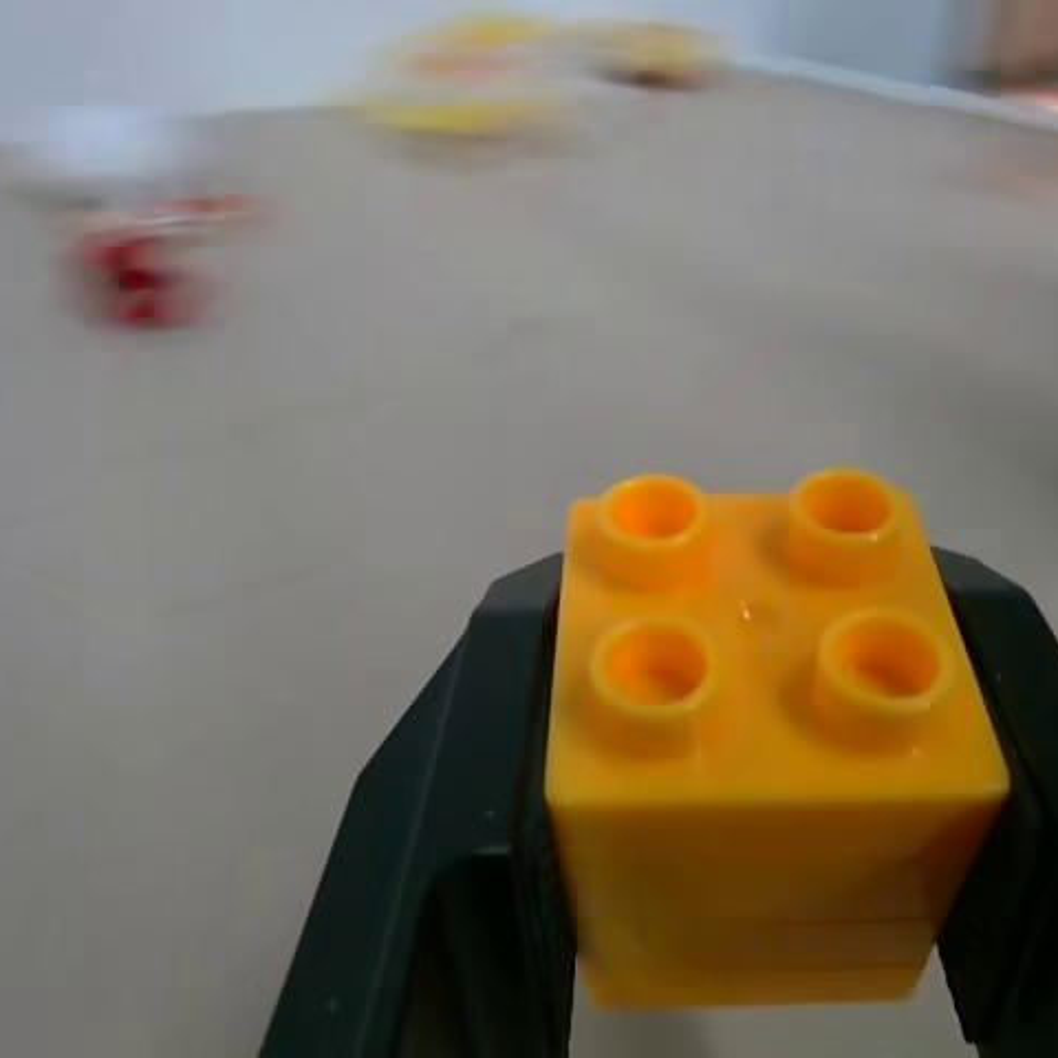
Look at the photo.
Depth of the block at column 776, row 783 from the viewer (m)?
The camera sees the block at column 776, row 783 at a depth of 0.060m.
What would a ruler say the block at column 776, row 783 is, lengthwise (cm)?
The length of the block at column 776, row 783 is about 4.6cm.
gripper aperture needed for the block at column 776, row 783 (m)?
The block at column 776, row 783 is approximately 0.032m in width.
